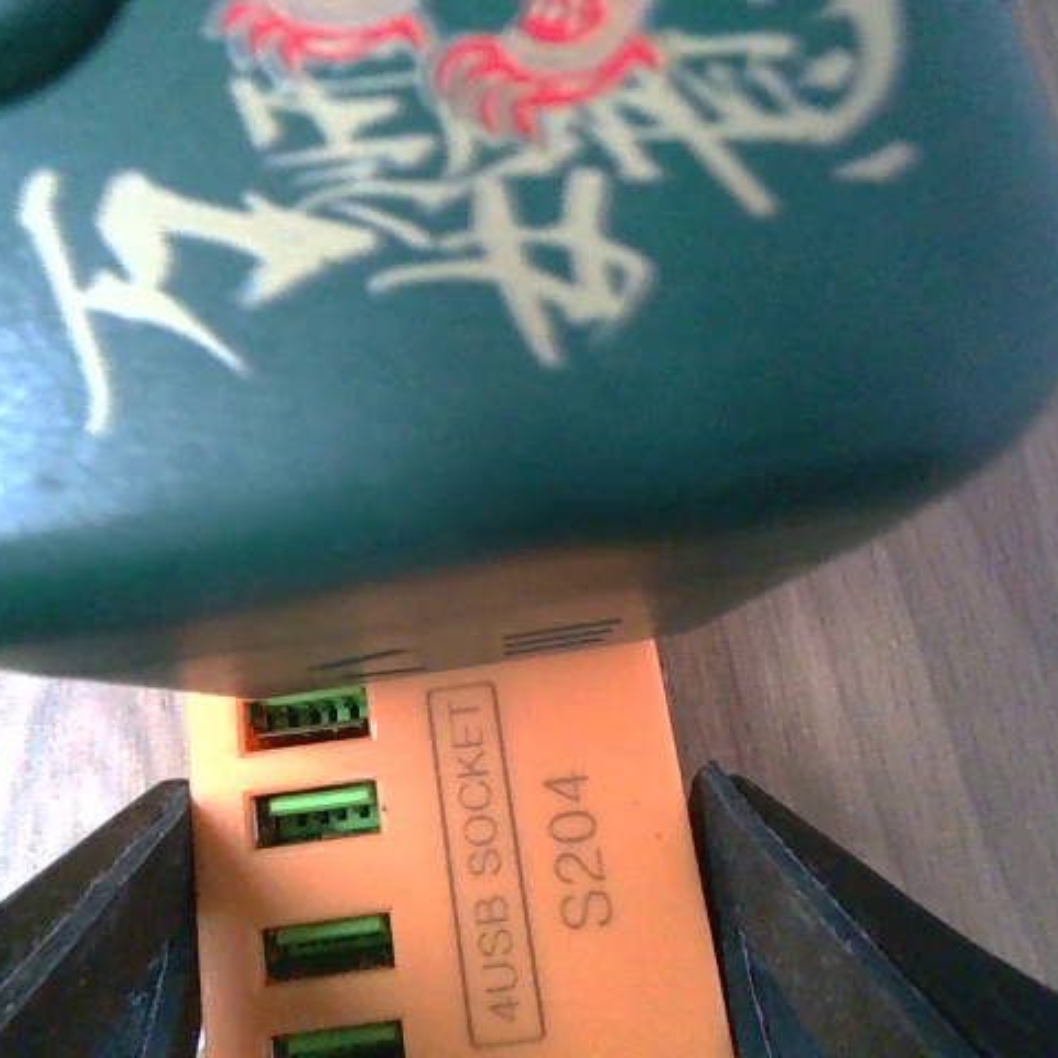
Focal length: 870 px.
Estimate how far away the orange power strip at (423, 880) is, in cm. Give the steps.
Actual size ≈ 4.8 cm
Edge pixels: (198, 908), (693, 848)
Size in pixels = √((693 − 198)² + (908 − 848)²) = 499 px
Depth = focal length × actual size ÷ size in pixels = 870 × 4.8 ÷ 499 = 8.4 cm
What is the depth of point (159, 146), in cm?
3.3
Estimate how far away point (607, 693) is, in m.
0.087
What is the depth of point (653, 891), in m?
0.082
